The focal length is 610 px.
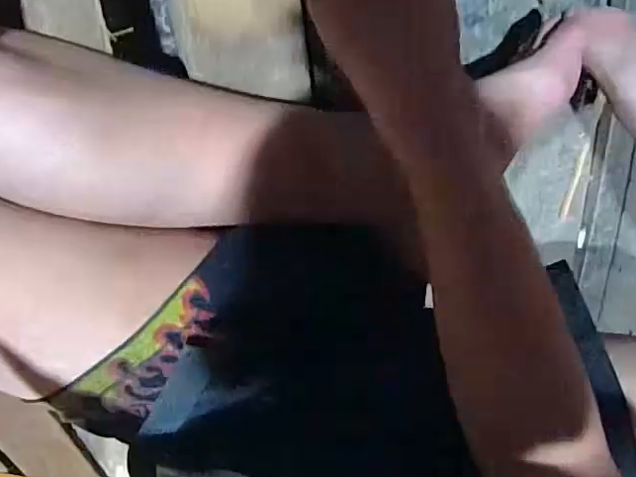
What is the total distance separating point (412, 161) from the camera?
0.278 meters

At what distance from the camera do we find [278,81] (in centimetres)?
37.0

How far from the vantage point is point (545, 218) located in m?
0.670

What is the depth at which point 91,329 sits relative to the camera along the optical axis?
29.9cm

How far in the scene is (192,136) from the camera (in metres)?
0.302

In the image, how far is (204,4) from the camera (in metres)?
0.324

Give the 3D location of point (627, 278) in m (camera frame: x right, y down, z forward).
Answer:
(0.403, 0.053, 0.721)

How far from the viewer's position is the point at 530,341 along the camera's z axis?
287mm

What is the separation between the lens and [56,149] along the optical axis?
26.4 centimetres

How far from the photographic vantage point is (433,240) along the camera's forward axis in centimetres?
29.4
